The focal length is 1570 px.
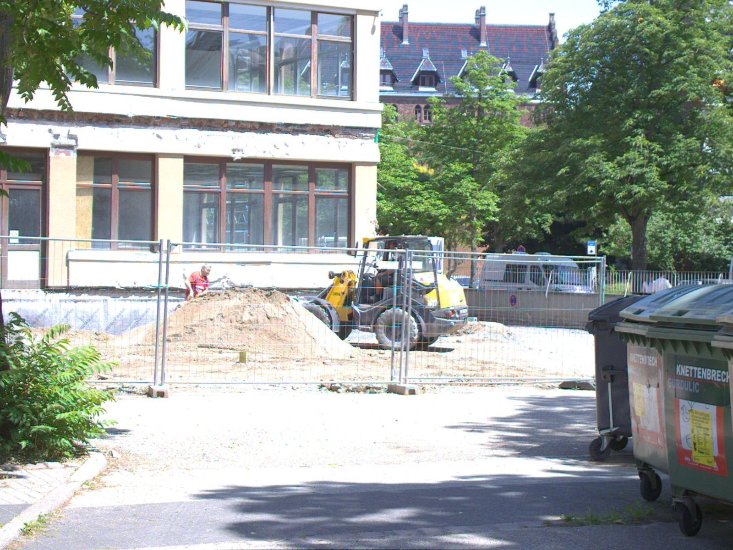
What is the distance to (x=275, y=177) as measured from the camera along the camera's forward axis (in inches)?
1926

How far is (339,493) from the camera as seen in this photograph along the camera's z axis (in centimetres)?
1113

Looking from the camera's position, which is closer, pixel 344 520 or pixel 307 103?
pixel 344 520

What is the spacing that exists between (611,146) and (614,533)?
43398 mm

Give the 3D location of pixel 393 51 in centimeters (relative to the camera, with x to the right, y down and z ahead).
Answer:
(77, -622, 4400)

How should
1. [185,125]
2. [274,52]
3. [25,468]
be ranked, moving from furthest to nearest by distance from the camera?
[274,52] > [185,125] > [25,468]

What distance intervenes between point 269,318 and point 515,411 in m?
12.8

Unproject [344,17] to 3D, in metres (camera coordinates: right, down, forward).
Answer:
(-0.63, -7.32, 44.94)

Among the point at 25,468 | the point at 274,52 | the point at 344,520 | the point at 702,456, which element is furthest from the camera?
the point at 274,52

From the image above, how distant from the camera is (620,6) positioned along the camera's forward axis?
5448 centimetres

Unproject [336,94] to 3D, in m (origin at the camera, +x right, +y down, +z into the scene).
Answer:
(-0.83, -4.93, 43.17)

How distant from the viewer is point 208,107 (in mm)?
41093

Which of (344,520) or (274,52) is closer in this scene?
(344,520)

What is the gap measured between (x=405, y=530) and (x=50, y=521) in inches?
83.4

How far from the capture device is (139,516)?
391 inches

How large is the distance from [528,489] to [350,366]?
15.2 meters

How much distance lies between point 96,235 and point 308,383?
61.2 feet

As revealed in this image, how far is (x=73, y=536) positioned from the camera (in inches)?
354

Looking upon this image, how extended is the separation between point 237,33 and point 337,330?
12.9 m

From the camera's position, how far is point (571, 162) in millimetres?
53238

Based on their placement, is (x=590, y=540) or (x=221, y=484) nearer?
(x=590, y=540)

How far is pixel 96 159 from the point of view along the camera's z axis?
4001 centimetres

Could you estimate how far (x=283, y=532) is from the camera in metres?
9.29
